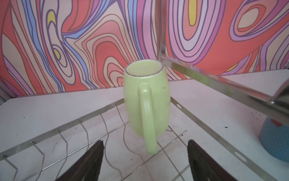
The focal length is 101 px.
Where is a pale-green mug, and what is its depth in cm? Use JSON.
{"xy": [145, 102], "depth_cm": 12.3}
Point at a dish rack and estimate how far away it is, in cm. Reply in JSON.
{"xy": [219, 83], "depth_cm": 11.2}
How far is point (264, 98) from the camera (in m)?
0.09
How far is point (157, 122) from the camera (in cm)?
15.0
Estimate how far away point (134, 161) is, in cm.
19.5
